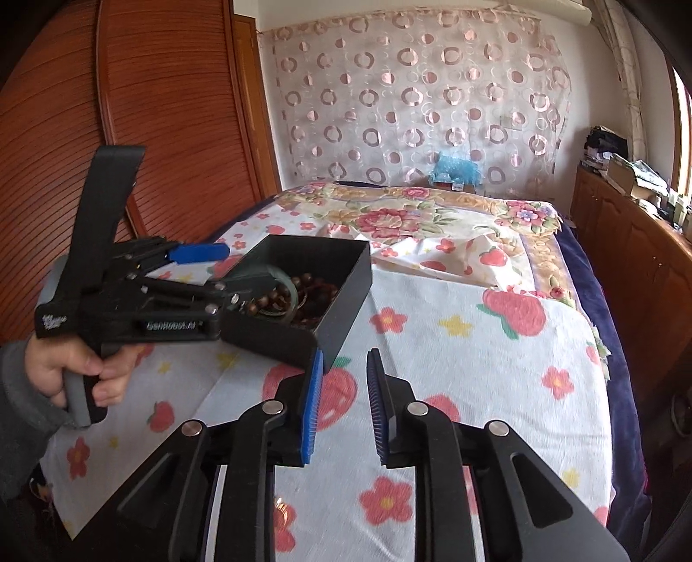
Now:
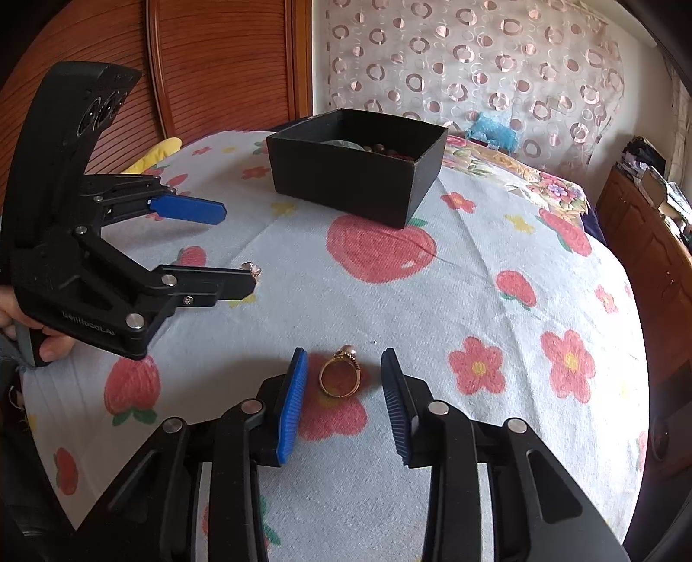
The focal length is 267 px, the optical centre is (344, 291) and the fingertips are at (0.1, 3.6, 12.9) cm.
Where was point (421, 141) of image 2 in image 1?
[347, 259]
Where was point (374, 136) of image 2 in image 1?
[303, 264]
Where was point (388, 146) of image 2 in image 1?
[315, 274]
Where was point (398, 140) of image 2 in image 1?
[324, 262]
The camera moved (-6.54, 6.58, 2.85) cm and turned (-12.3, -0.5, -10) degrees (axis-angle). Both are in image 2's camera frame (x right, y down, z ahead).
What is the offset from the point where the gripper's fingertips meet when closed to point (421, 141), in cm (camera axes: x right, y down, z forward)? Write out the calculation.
Match in image 1: (347, 259)
Lens distortion: too large to triangulate
Estimated depth ≈ 23.8 cm
Right of the camera ≈ 8.0 cm
Down from the camera ≈ -15.7 cm
From the fingertips = (right, down, depth) - fingertips = (8.0, -15.7, 23.8) - (0.1, 3.6, 12.9) = (7.9, -19.3, 10.9) cm
If I closed now, would that point be between the fingertips? no
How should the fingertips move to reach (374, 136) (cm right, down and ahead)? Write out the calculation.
Match in image 1: (303, 264)
Lens distortion: too large to triangulate
Estimated depth ≈ 25.8 cm
Right of the camera ≈ 3.3 cm
Down from the camera ≈ -17.1 cm
From the fingertips = (right, down, depth) - fingertips = (3.3, -17.1, 25.8) - (0.1, 3.6, 12.9) = (3.2, -20.7, 12.9) cm
If I closed now, would that point be between the fingertips? no
